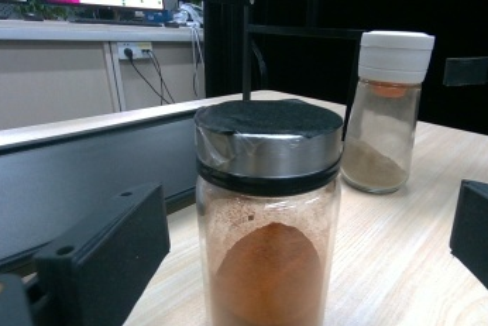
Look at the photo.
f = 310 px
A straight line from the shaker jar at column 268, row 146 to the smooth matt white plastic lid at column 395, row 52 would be 16.4 cm long.
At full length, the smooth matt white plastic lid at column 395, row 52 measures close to 4.7 cm.
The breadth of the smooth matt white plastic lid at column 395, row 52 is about 3.2 cm.
